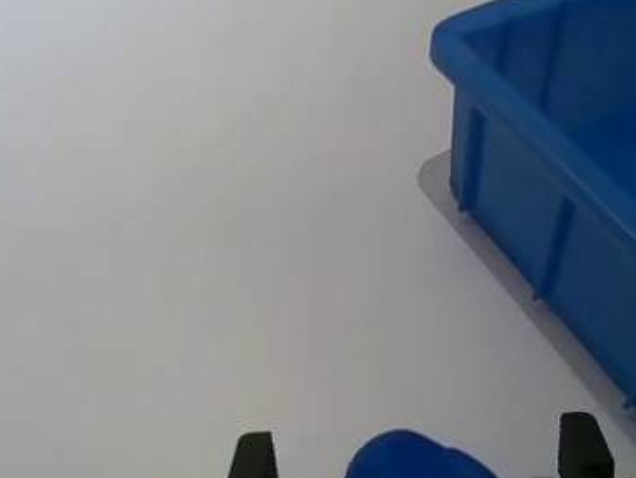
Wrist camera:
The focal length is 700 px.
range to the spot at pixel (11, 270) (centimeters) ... 26.0
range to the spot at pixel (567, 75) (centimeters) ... 25.5
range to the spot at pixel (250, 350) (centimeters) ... 23.3
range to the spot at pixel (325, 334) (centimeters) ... 23.5
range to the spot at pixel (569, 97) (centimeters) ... 26.4
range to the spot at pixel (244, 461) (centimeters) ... 17.5
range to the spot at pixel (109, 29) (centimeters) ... 35.7
